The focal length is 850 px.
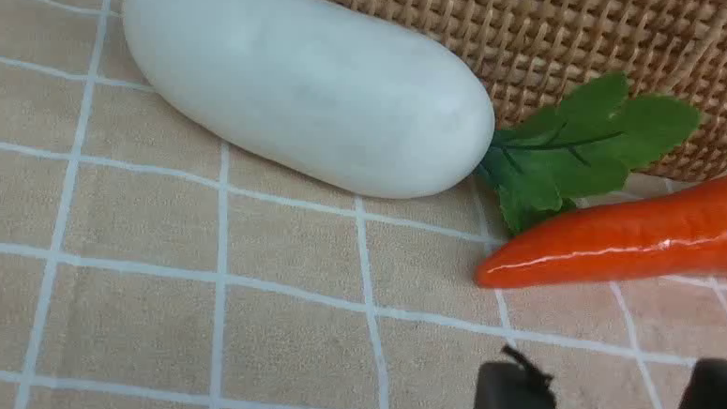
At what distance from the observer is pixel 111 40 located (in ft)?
1.03

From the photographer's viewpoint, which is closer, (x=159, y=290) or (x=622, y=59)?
(x=159, y=290)

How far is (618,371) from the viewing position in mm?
299

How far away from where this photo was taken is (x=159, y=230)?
26.0cm

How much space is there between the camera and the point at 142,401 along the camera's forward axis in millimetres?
218

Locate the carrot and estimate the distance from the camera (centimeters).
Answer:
(670, 230), 30.7 centimeters

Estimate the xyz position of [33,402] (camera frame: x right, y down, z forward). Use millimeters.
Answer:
(-82, 50, 205)

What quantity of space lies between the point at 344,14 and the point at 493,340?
0.12 m

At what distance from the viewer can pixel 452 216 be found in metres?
0.32

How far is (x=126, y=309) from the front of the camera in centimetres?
23.5

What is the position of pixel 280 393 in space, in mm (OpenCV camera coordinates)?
(-23, 53, 237)

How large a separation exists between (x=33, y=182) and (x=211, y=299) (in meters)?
0.07

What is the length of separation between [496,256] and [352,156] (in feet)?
0.21

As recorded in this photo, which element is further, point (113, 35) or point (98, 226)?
point (113, 35)

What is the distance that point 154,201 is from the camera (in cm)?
26.8

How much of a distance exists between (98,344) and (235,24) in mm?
100

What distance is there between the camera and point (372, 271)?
0.28m
